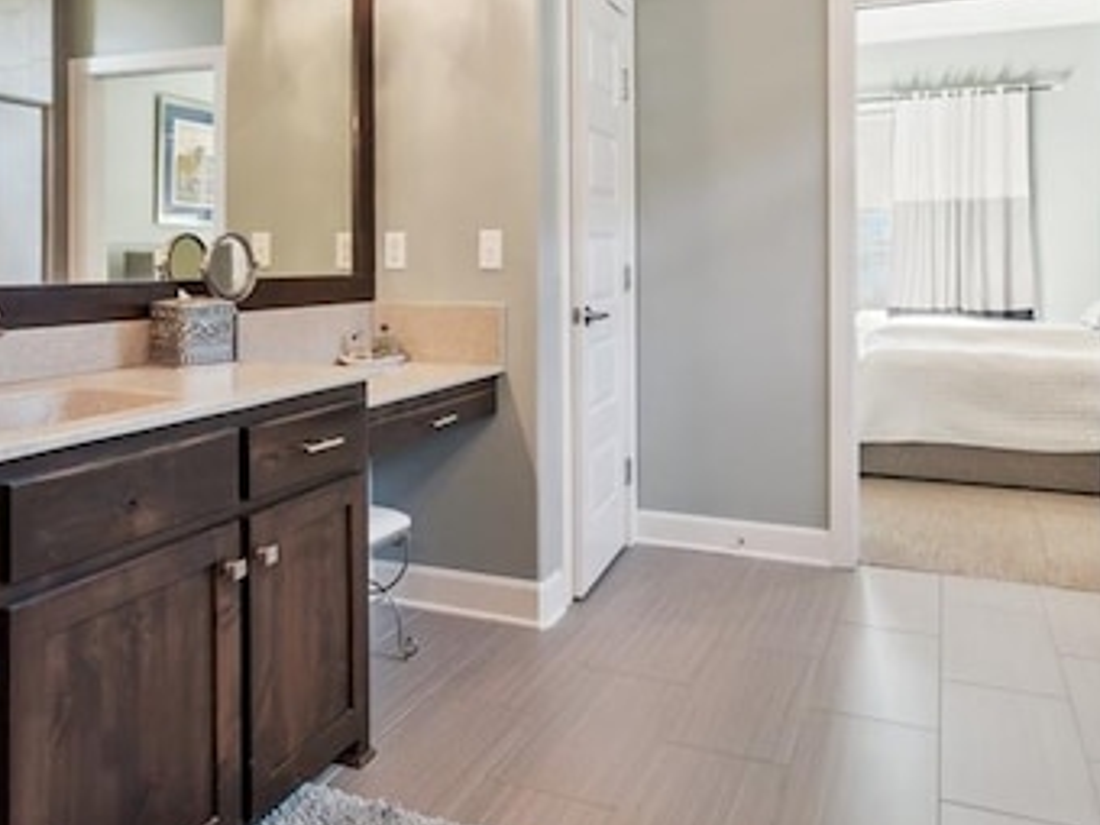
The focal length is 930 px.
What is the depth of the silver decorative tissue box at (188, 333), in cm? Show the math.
Endpoints: (148, 329), (237, 329)
Physical size ≈ 21.6 cm
Size in pixels = 237 − 148 = 89 px
Depth = focal length × physical size / size in pixels = 930 × 21.6 / 89 = 225.7 cm
